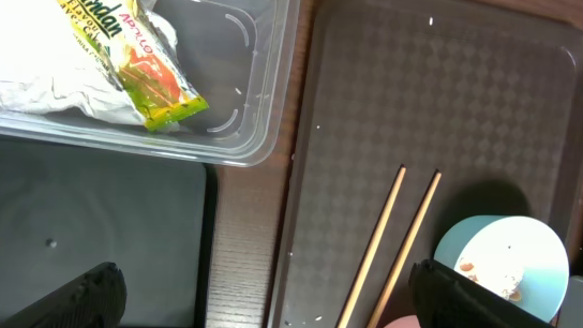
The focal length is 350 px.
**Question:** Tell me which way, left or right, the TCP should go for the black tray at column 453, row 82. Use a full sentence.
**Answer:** Measured against the claw, the black tray at column 453, row 82 lies right.

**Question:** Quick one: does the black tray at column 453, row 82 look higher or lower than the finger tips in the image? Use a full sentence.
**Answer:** The black tray at column 453, row 82 is higher in the image.

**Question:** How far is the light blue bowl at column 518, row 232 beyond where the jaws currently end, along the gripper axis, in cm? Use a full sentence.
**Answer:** In the gripper's forward direction, the gap from the tips to the light blue bowl at column 518, row 232 measures 19.3 centimetres.

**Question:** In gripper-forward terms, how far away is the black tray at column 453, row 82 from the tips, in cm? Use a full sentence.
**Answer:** The approach depth from the fingertips to the black tray at column 453, row 82 is about 25.9 centimetres.

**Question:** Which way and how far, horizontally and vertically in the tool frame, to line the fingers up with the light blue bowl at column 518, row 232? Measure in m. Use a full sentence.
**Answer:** The in-plane displacement from the gripper axis to the light blue bowl at column 518, row 232 amounts to 0.241 metres to the right and 0.137 metres down.

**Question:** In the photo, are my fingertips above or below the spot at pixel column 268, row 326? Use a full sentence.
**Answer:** The fingertips appear above the spot at pixel column 268, row 326 in the photo.

